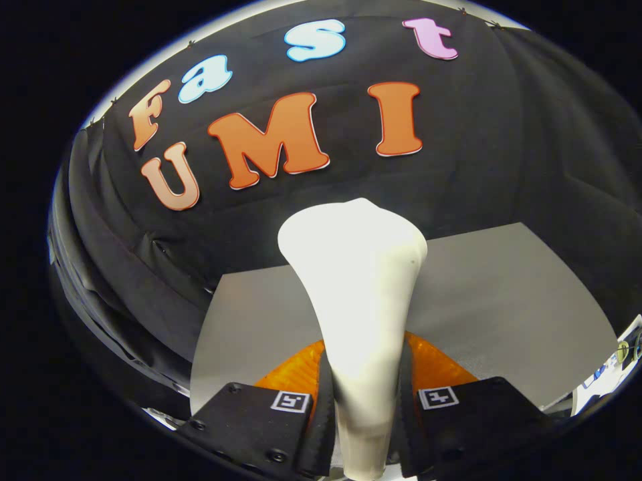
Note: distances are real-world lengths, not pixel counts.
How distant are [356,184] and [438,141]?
35.0 centimetres

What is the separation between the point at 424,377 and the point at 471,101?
90.2 centimetres

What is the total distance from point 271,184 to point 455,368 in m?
0.784

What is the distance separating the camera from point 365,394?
3.49 inches

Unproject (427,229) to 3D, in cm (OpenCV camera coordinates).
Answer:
(47.1, -6.1, 89.3)

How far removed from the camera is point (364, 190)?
77.3 centimetres

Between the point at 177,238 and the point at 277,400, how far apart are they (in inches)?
43.30

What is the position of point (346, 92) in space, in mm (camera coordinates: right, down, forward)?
(45, -531, 531)

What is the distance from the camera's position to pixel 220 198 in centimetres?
78.2

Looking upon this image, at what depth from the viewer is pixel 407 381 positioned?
7.5 centimetres

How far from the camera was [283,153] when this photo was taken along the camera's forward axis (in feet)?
2.221

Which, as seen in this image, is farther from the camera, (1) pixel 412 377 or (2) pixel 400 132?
(2) pixel 400 132

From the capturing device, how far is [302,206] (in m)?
0.820

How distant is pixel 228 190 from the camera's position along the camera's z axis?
0.761m

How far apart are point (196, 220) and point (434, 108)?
1041mm

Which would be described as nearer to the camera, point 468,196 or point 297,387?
point 297,387

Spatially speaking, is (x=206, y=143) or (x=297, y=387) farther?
(x=206, y=143)

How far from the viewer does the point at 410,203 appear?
31.66 inches

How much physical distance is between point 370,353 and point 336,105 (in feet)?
2.367

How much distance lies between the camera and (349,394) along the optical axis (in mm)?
91

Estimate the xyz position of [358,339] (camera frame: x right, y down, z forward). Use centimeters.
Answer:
(1.7, 6.0, 10.4)
